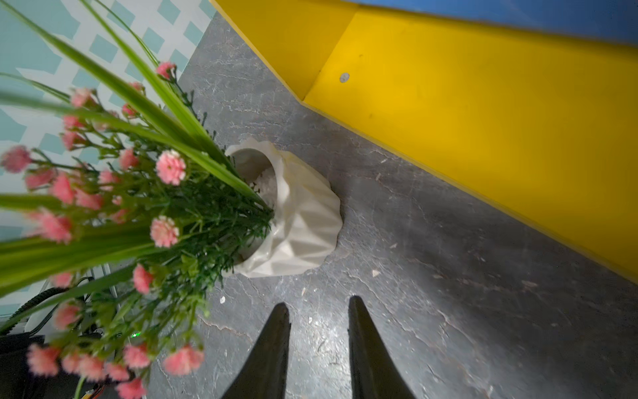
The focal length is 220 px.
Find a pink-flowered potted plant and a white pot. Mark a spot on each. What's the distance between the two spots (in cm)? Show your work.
Pink-flowered potted plant: pixel (162, 209), depth ≈ 8.1 cm
White pot: pixel (300, 241), depth ≈ 14.4 cm
Gap in the image plane ≈ 5.2 cm
Depth gap = 14.4 − 8.1 = 6.3 cm
Straight-line distance = √(gap in the image plane² + depth gap²) = √(5.2² + 6.3²) = 8.2 cm
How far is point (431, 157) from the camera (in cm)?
16.3
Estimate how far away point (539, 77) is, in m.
0.141
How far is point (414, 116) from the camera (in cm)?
17.4
